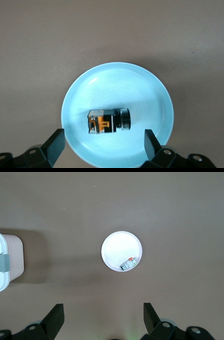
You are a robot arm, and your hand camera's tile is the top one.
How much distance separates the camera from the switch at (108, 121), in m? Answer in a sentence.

Looking through the camera, the switch at (108, 121) is about 0.206 m away.

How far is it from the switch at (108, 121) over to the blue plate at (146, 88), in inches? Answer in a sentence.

The actual distance between the switch at (108, 121) and the blue plate at (146, 88) is close to 3.3 in.

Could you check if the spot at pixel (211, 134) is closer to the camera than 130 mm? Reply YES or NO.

NO.

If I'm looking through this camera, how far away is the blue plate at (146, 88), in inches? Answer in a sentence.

The camera is separated from the blue plate at (146, 88) by 9.0 in.

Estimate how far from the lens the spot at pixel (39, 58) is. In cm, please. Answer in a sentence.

The camera sees the spot at pixel (39, 58) at a depth of 23.2 cm.

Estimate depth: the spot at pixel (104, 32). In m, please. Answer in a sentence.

From where the picture was taken, the spot at pixel (104, 32) is about 0.228 m away.

